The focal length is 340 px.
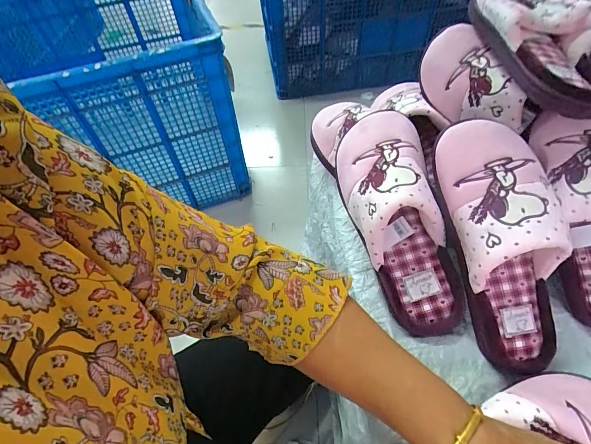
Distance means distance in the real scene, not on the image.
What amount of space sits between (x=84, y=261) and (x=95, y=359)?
0.191ft

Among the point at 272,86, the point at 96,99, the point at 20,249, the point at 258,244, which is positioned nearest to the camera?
the point at 20,249

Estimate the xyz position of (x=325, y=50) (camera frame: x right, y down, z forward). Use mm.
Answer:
(127, -730, 1442)

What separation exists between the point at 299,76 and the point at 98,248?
4.388 feet

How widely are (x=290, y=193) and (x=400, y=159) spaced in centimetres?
97.6

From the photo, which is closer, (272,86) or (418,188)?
(418,188)

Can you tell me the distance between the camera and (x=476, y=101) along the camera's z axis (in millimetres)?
377

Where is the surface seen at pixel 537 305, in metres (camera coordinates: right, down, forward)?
(0.236, 0.081, 0.330)

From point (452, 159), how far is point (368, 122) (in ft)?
0.334

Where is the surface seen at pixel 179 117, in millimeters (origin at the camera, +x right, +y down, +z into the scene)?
(-294, -264, 861)

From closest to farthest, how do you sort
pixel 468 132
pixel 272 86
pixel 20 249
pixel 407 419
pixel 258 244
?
pixel 20 249 < pixel 407 419 < pixel 258 244 < pixel 468 132 < pixel 272 86

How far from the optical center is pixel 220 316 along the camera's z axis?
11.76 inches

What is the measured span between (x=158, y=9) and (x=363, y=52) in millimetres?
795

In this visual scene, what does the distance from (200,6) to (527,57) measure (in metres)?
0.783

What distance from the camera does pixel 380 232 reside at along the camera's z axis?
33.1 cm

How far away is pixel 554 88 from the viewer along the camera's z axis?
0.961 ft

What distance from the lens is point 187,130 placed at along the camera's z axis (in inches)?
35.31

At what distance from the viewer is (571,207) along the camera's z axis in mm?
315

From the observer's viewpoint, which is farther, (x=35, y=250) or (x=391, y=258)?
(x=391, y=258)

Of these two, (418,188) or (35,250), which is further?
(418,188)

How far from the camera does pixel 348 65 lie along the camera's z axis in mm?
1498

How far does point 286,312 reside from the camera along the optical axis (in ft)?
0.883

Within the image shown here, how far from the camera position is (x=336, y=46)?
1.426 metres
